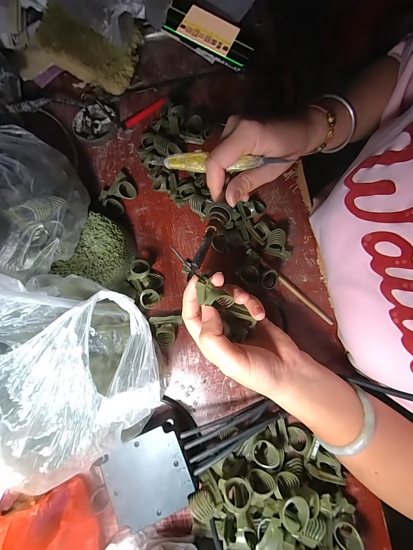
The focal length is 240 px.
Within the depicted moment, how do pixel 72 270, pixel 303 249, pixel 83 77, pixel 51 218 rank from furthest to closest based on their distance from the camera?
pixel 83 77, pixel 303 249, pixel 72 270, pixel 51 218

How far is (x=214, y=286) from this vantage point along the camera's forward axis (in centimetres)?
22.4

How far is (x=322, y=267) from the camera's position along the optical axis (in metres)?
0.32

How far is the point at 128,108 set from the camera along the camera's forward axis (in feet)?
1.23

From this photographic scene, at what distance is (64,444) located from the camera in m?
0.19

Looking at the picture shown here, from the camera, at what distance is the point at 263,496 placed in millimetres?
223

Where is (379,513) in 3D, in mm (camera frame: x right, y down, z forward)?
(190, 262, 260)

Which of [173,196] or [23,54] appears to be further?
[23,54]

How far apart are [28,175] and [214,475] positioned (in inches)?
14.60

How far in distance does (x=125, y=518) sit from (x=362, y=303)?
29.7cm

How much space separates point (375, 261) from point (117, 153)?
367 mm

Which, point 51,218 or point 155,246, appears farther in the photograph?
point 155,246

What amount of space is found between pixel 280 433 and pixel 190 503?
11.4 cm

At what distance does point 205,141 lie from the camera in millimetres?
363

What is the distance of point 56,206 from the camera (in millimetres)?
253

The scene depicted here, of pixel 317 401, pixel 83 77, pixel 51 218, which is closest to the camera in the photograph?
pixel 317 401

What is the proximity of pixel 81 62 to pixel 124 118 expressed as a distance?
0.09 metres

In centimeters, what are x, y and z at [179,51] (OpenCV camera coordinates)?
(-4.6, -37.4, 39.7)

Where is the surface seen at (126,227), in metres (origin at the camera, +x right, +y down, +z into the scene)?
(-0.112, -0.067, 0.331)

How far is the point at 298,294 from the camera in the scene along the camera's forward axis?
0.31m

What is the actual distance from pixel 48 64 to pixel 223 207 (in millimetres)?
419

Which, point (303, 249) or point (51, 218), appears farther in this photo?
point (303, 249)

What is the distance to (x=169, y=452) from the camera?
0.23 metres
